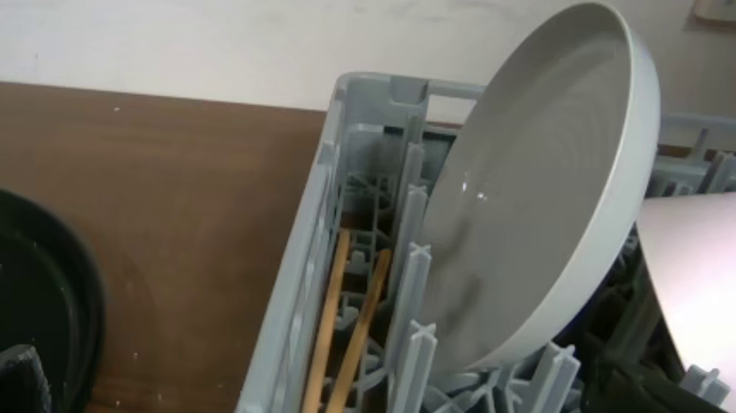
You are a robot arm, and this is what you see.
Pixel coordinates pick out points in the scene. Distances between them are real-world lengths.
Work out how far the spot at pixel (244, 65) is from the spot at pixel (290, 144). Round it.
5in
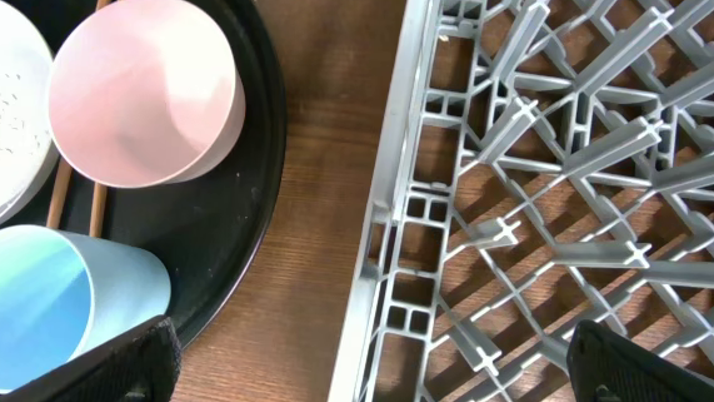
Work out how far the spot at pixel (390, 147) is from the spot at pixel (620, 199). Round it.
7in
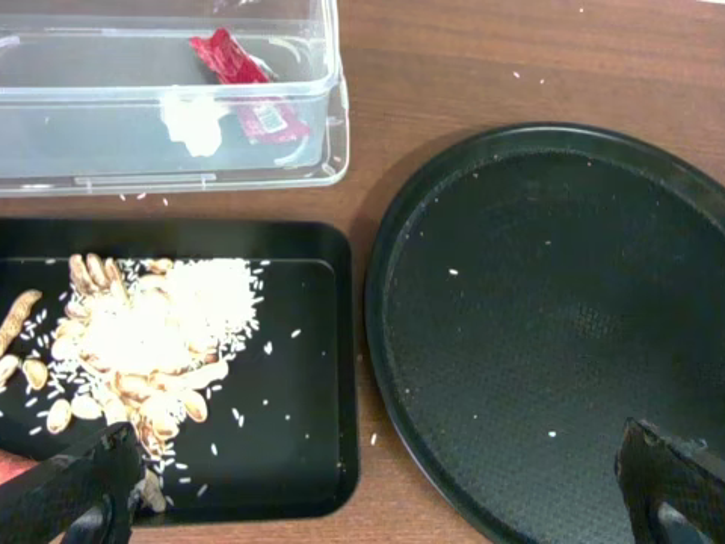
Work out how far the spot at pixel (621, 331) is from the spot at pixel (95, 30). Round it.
20in
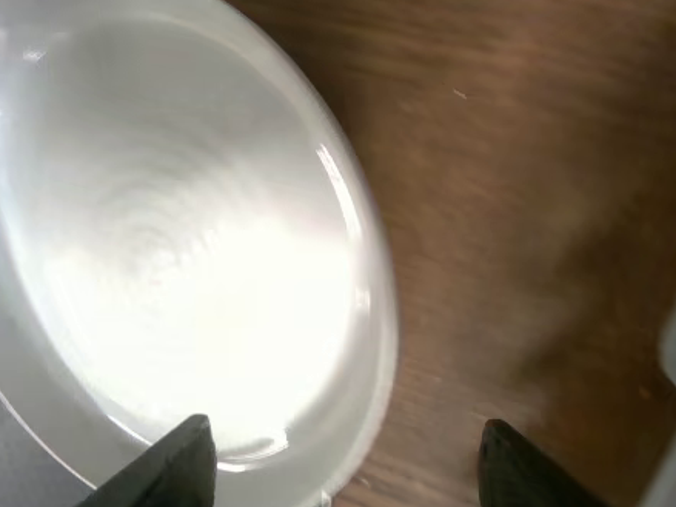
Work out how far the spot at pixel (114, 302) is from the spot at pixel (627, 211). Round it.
8in
